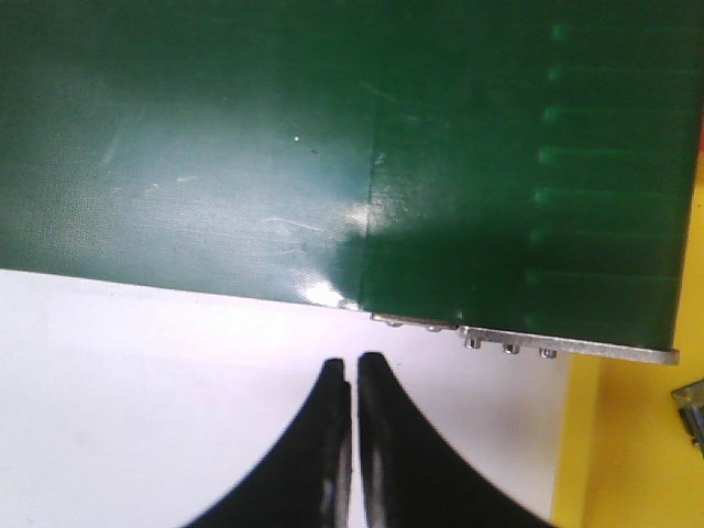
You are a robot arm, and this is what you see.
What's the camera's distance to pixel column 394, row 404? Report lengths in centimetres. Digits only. 9.0
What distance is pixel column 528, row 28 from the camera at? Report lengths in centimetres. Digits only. 19.8
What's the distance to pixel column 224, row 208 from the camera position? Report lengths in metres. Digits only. 0.209
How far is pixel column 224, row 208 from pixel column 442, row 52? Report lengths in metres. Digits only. 0.100
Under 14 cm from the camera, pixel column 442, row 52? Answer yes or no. no
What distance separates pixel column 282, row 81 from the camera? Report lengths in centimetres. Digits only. 20.5
